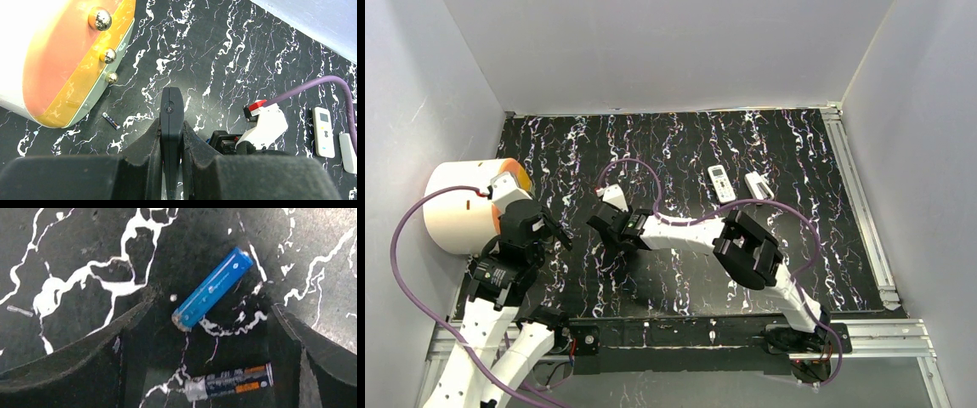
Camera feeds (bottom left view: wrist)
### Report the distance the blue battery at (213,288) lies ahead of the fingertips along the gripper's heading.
7 millimetres or so.

